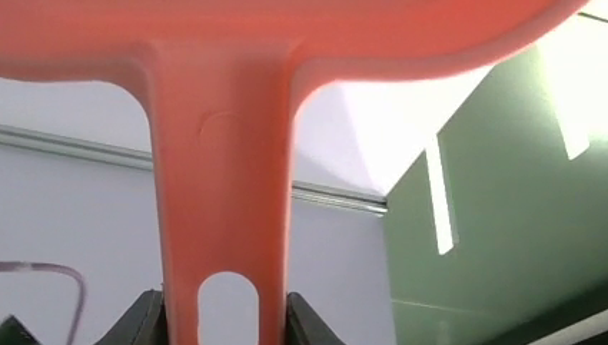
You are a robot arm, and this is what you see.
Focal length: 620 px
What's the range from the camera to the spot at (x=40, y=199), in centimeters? 102.7 centimeters
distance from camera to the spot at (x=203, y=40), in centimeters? 10.9 centimeters
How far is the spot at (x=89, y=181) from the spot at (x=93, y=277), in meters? 0.187 meters
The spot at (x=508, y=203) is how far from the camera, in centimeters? 243.6 centimeters
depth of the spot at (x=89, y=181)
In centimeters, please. 108.2 centimeters
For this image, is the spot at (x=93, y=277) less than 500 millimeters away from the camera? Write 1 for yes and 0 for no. 0
